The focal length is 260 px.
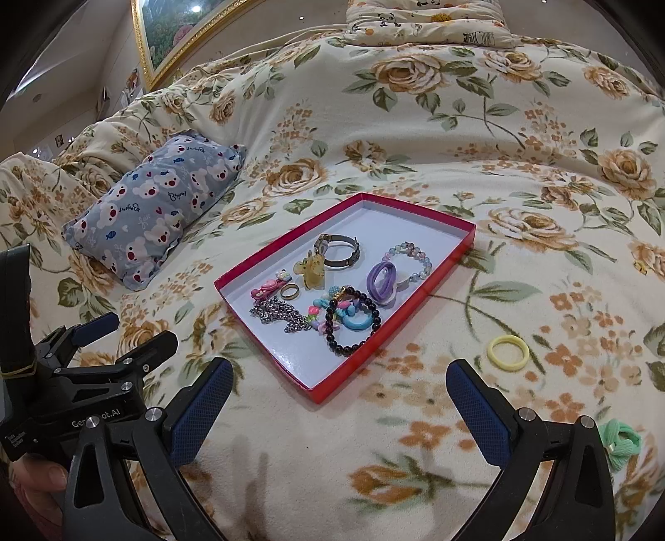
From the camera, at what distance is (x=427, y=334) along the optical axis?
0.717 feet

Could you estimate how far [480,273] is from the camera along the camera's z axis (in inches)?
10.32

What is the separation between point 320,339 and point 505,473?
211 mm

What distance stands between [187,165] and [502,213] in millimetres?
769

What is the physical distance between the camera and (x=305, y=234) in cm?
37.9

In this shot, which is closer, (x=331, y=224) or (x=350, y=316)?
(x=350, y=316)

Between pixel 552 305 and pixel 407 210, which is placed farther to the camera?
pixel 407 210

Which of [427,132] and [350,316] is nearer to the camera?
[350,316]

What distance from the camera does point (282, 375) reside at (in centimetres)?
22.1

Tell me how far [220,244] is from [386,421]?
47.7 centimetres

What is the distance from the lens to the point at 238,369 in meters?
0.234

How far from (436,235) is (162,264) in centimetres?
61.9

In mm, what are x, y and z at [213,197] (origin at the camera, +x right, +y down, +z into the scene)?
(-377, -266, 680)

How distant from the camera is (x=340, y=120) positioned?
0.529 m

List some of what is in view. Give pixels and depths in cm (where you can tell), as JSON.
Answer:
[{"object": "yellow ring", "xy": [508, 353]}, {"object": "floral bedspread", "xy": [415, 124], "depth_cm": 47.2}, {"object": "green scrunchie", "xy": [621, 443]}]

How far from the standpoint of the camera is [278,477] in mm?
140

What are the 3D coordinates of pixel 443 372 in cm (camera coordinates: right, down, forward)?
(8.4, 6.9, 18.4)

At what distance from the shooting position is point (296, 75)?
50.3 centimetres
